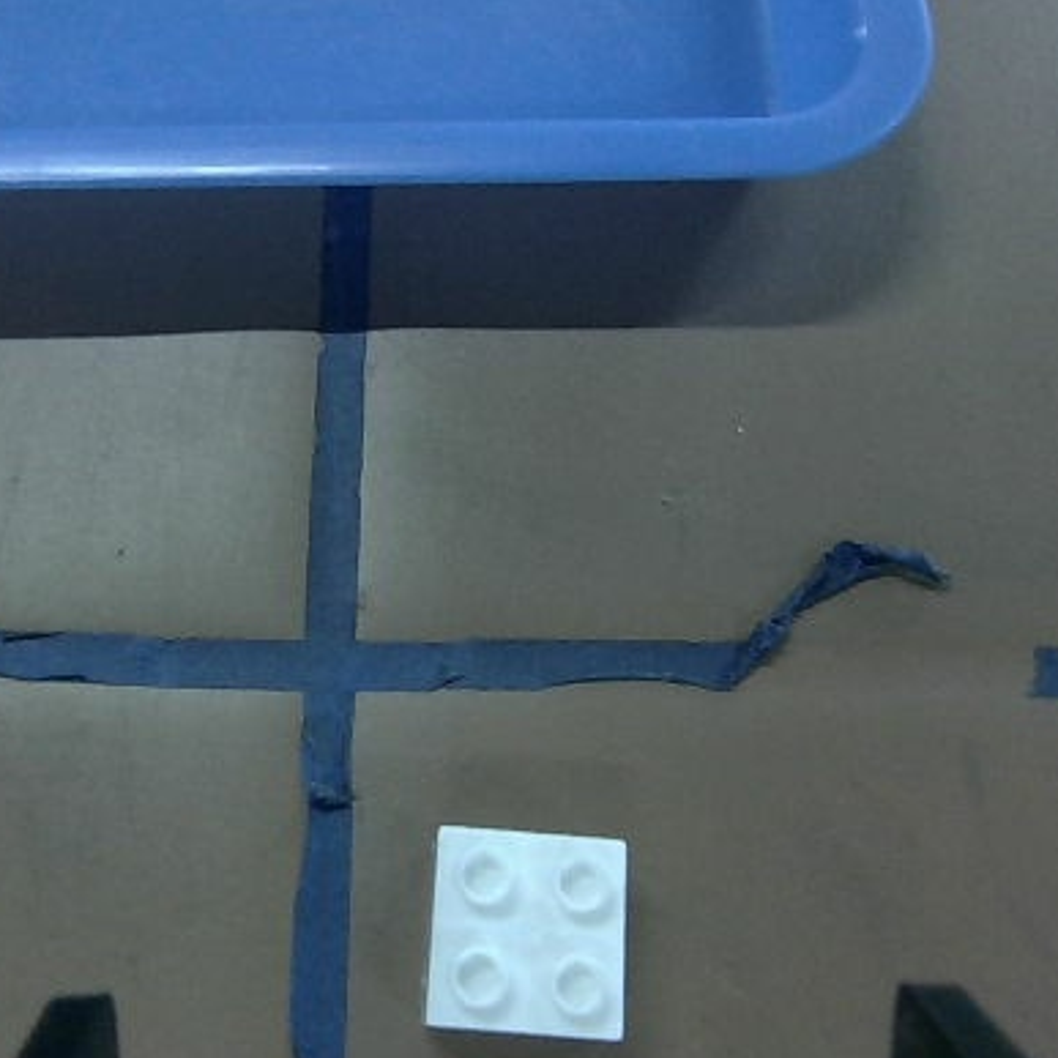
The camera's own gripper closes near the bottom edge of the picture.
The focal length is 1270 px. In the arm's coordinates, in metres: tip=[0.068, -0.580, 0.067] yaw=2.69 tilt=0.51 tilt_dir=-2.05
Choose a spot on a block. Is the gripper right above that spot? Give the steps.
Block: at (529, 903)
Where the gripper would land: (476, 1036)
Error right in the image ≈ 0.010 m
Error up in the image ≈ 0.020 m
Image right, in the arm's axes = (cos(yaw), sin(yaw)) = (cos(2.69), sin(2.69)) = (-0.900, 0.436)
Image up, in the arm's axes = (-sin(yaw), cos(yaw)) = (-0.436, -0.900)
Move = error right × image right + error up × image up = 0.010 × (-0.900, 0.436) + 0.020 × (-0.436, -0.900) = (-0.018, -0.014) m
Target = tip + move = (0.068, -0.580) + (-0.018, -0.014) = (0.050, -0.594) m
Distance to move = √((-0.018)² + (-0.014)²) = 0.023 m
Lined up (within 0.02 m)? 0.023 ≥ 0.02, so no
